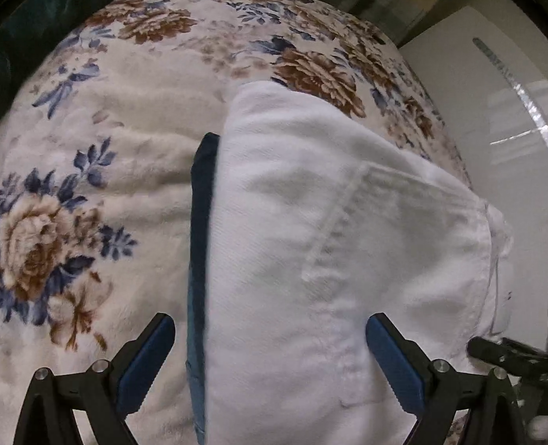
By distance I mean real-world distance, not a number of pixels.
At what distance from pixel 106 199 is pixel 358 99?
444 millimetres

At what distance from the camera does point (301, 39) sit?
42.3 centimetres

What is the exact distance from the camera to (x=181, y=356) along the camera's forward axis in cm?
18.0

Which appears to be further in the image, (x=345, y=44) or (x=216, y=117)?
(x=345, y=44)

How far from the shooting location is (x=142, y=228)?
0.674ft

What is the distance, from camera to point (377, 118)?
40.9cm

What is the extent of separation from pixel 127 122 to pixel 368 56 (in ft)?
2.15

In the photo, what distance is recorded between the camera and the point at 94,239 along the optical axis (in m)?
0.18

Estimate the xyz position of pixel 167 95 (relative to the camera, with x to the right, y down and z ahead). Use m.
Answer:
(-0.135, -0.168, 0.259)

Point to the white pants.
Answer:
[326,253]

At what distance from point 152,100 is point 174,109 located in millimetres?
36

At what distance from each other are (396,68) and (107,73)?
0.81 metres

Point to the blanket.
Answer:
(71, 182)

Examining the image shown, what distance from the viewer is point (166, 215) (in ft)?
0.72

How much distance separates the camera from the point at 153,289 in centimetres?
19.3

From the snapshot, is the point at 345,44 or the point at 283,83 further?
the point at 345,44

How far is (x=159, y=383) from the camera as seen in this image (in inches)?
6.45

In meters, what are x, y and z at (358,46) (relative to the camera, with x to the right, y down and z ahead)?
(0.254, -0.538, 0.551)

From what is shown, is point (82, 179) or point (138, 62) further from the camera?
point (138, 62)
